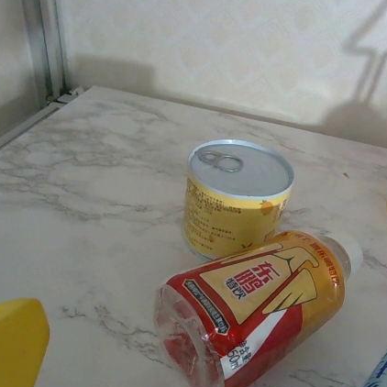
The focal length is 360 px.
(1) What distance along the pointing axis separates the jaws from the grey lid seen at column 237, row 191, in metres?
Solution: 0.135 m more.
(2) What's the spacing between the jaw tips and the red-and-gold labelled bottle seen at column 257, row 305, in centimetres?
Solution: Around 7.3 cm to the red-and-gold labelled bottle seen at column 257, row 305.
